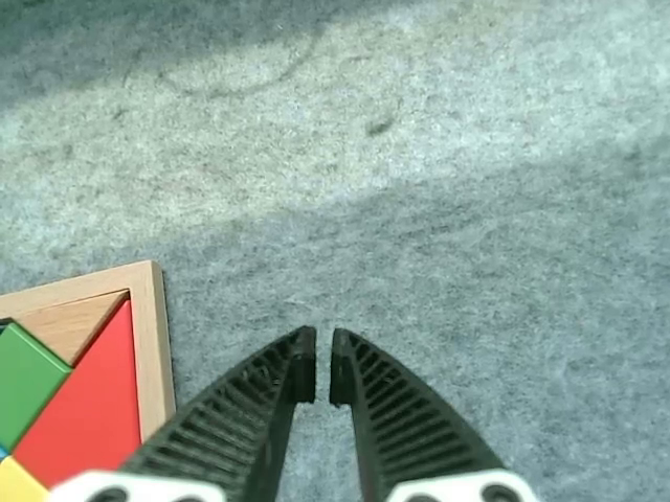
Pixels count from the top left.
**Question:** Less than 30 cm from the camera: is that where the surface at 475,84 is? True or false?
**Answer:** True

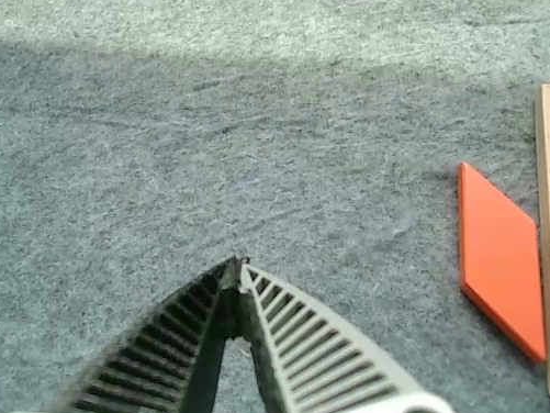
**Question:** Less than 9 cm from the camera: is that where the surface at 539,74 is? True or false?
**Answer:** False

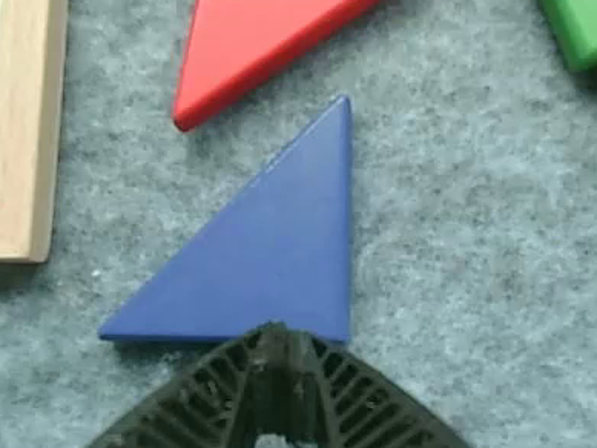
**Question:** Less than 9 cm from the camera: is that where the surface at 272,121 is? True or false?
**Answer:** False

